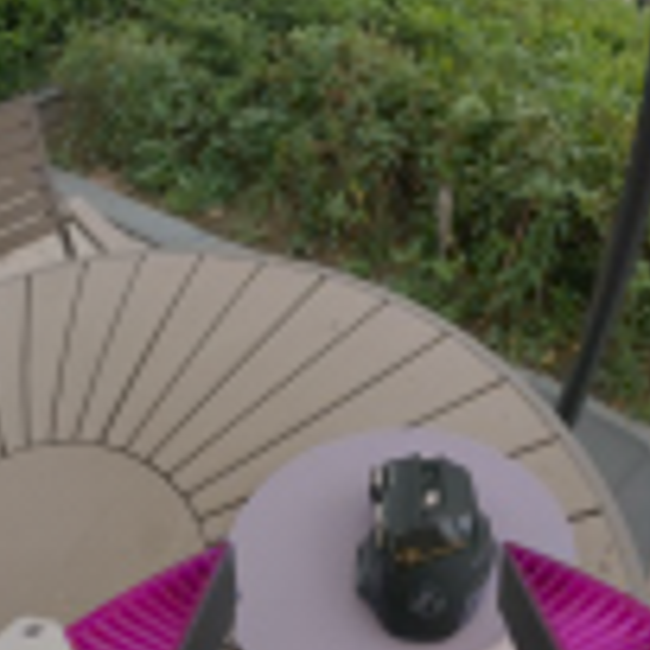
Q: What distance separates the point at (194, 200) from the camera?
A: I'd estimate 2.28 metres.
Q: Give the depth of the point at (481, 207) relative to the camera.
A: Depth: 1.59 metres.
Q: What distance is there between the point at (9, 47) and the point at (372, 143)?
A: Just about 2.48 metres.
